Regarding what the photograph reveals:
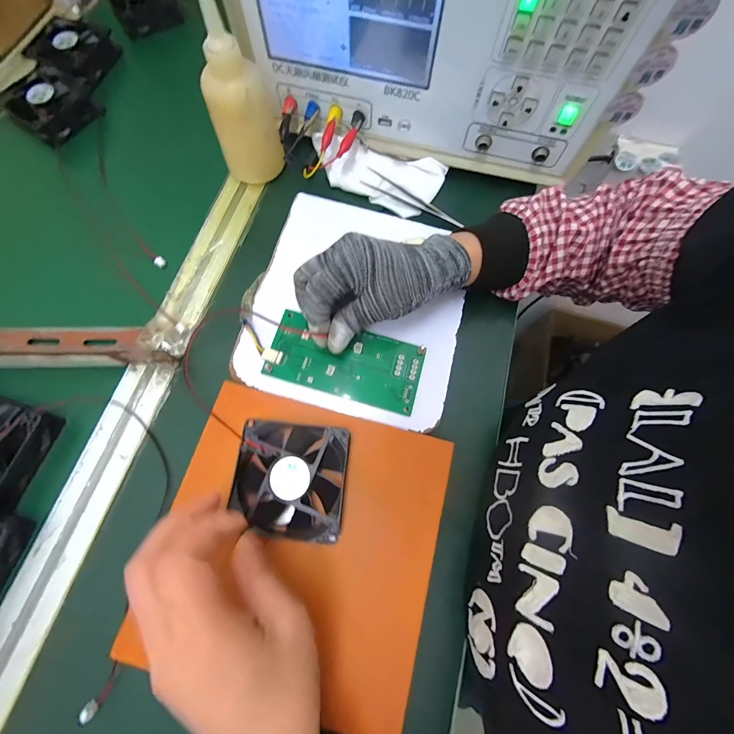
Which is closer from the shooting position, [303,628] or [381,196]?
[303,628]

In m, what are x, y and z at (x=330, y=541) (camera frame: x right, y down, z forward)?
(-0.025, 0.121, 0.233)

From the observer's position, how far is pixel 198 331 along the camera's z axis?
31.7 cm

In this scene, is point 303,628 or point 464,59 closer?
point 303,628

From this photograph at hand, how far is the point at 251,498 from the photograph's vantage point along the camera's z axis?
0.839 ft

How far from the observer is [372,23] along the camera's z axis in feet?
0.934

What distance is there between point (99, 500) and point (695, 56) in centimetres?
74.1

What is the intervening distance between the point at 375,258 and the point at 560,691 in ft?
0.882

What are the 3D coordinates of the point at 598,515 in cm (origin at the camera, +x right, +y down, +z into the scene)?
(13.1, 8.4, 19.1)

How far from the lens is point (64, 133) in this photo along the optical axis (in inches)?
15.44

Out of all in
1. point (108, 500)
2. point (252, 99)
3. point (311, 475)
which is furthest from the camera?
point (252, 99)

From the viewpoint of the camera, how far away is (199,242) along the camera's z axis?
356 mm

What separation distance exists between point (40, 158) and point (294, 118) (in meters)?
0.334

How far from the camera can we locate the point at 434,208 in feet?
1.179

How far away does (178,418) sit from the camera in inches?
12.13

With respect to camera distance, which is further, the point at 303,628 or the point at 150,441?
the point at 150,441

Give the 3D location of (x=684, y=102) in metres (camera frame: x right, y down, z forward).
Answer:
(0.398, -0.332, 0.424)

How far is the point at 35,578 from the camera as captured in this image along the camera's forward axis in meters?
0.260

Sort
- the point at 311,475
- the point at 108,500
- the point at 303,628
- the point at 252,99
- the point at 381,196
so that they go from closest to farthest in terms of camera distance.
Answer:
the point at 303,628, the point at 311,475, the point at 108,500, the point at 252,99, the point at 381,196

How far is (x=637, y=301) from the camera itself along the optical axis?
0.963 ft

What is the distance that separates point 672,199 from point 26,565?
1.883ft

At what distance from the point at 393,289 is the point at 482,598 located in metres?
0.223

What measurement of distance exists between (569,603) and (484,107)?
396 mm
